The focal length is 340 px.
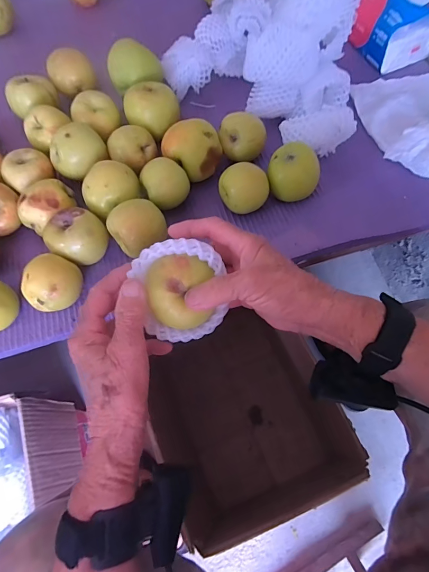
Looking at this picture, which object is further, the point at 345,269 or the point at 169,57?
the point at 345,269

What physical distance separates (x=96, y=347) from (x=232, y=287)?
11.2 cm

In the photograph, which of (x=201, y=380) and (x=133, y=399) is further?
(x=201, y=380)

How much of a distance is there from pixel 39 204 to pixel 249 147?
259 mm

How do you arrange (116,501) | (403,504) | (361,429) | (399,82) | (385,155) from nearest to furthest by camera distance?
1. (116,501)
2. (403,504)
3. (385,155)
4. (399,82)
5. (361,429)

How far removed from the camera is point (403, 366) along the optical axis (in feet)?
0.83

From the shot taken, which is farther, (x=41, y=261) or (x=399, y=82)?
(x=399, y=82)

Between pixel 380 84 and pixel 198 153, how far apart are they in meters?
0.31

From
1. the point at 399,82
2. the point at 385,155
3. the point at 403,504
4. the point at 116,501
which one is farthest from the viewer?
the point at 399,82

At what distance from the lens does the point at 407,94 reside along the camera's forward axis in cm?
48.5

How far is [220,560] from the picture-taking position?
614 millimetres

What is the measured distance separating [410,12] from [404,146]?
19.7 centimetres

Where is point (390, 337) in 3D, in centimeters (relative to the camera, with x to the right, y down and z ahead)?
(13.7, 4.1, 25.3)

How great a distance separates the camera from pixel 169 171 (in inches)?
16.55

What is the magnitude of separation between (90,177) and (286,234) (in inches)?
9.28

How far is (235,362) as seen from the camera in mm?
769

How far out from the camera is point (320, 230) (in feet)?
1.33

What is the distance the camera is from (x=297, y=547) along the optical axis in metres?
0.61

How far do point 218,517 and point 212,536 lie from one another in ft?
0.11

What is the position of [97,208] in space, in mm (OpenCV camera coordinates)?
(-135, -89, 417)

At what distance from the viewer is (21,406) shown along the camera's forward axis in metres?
0.53

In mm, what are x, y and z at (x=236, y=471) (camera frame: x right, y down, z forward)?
(44, 373, 656)

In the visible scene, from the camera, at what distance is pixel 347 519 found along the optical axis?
0.62 m
